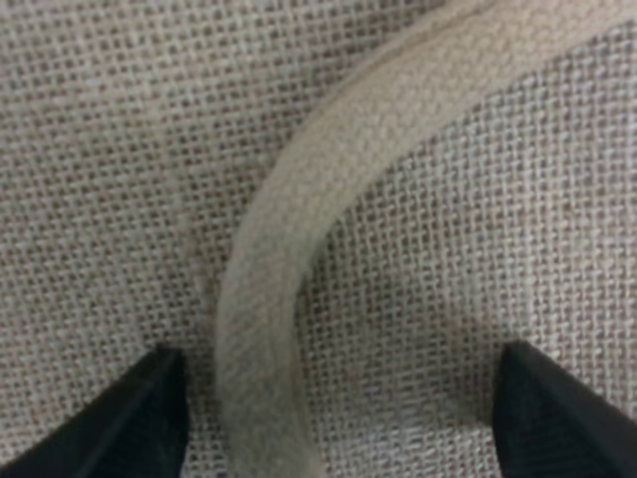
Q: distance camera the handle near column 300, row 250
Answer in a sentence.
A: The handle near column 300, row 250 has a depth from the camera of 10.7 cm.
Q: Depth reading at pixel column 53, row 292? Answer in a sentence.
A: The photo places pixel column 53, row 292 at a depth of 11.1 cm.
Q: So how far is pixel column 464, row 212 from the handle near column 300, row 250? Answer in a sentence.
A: The actual distance between pixel column 464, row 212 and the handle near column 300, row 250 is close to 3.0 cm.
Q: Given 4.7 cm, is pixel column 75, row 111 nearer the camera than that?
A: no
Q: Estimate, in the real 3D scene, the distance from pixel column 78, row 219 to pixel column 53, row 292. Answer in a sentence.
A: The 3D distance between pixel column 78, row 219 and pixel column 53, row 292 comes to 1.5 cm.
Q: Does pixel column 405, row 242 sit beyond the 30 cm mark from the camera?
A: no
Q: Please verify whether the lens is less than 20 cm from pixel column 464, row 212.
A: yes
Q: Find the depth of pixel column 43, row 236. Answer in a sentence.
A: Pixel column 43, row 236 appears at a camera distance of 10.8 cm.
